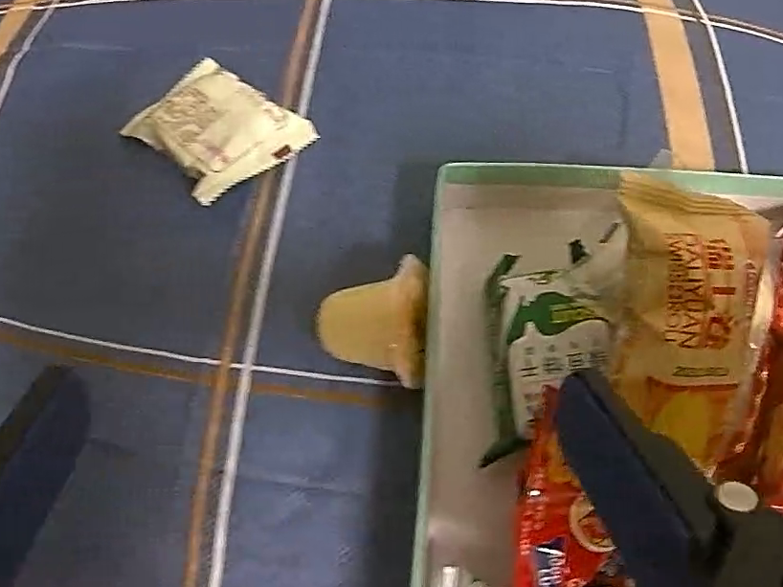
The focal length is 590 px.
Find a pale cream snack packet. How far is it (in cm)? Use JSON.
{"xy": [212, 124], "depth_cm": 27.8}
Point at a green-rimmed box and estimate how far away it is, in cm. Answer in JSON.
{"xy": [530, 210], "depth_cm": 24.5}
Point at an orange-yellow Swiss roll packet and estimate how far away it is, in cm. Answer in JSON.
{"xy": [695, 318], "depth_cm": 13.8}
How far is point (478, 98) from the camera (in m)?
0.286
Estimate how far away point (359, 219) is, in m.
0.261
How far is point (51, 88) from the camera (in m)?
0.331
